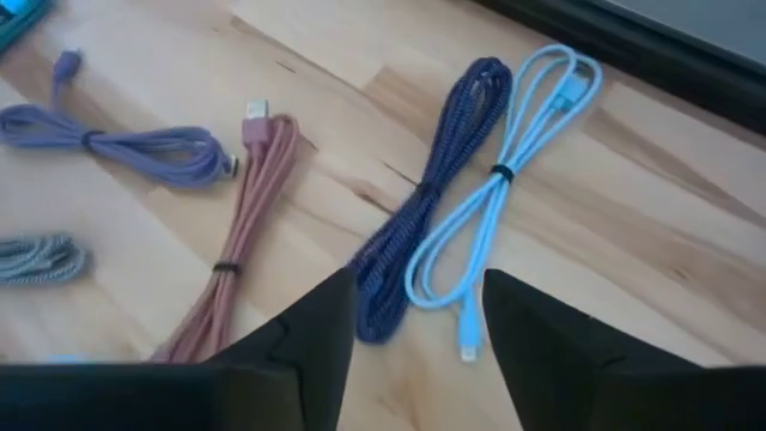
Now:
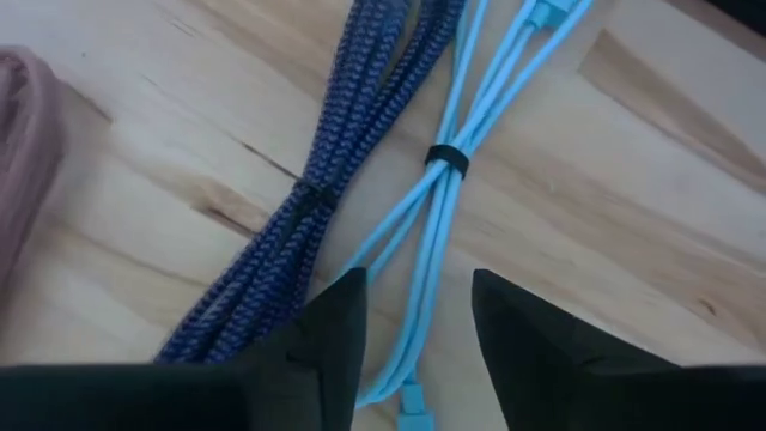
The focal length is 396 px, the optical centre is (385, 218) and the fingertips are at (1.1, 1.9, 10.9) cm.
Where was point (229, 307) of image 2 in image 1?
[380, 249]
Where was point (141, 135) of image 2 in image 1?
[331, 158]
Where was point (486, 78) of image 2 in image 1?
[525, 133]
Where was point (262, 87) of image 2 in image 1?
[397, 136]
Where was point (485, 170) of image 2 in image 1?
[523, 182]
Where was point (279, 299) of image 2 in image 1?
[406, 247]
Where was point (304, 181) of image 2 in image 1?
[418, 181]
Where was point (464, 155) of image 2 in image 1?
[512, 171]
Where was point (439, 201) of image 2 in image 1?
[494, 197]
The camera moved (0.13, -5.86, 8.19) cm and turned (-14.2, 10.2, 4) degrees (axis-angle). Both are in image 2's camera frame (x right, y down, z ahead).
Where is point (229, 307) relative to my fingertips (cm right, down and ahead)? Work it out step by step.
Match in image 1: (380, 249)
Lens distortion: small
Without the rotation = (380, 249) rotated by (14.2, -10.2, -4) degrees = (307, 152)
Disparity in y = 152 - 307 = -155 px
Pixels from centre = 152 - 218 = -66 px
Depth = (focal length · move down - pixels from centre · move ahead) / disparity = (396 · (-5.86) - (-66) · 8.19) / (-155) = (-2320.56 - (-540.54)) / (-155) = -1780.02 / (-155) = 11.5 cm
Right of the camera = (x - centre x) · depth / focal length = (229 - 385) · 11.5 / 396 = -4.5 cm
Down from the camera = (y - centre y) · depth / focal length = (307 - 218) · 11.5 / 396 = 2.6 cm
From the fingertips = (right, down, depth) - fingertips = (-4.5, 2.6, 11.5) - (1.1, 1.9, 10.9) = (-5.6, 0.7, 0.6) cm
Between the fingers? no
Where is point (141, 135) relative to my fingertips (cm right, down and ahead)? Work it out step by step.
Match in image 1: (331, 158)
Lens distortion: small
Without the rotation = (331, 158) rotated by (14.2, -10.2, -4) degrees = (241, 53)
Disparity in x = 241 - 141 = 100 px
Pixels from centre = 241 - 385 = -144 px
Depth = (focal length · move right - pixels from centre · move ahead) / disparity = (396 · 0.13 - (-144) · 8.19) / 100 = (51.48 - (-1179.36)) / 100 = 1230.84 / 100 = 12.3 cm
Right of the camera = (x - centre x) · depth / focal length = (141 - 385) · 12.3 / 396 = -7.6 cm
Down from the camera = (y - centre y) · depth / focal length = (135 - 218) · 12.3 / 396 = -2.6 cm
From the fingertips = (right, down, depth) - fingertips = (-7.6, -2.6, 12.3) - (1.1, 1.9, 10.9) = (-8.7, -4.5, 1.4) cm
Between the fingers? no
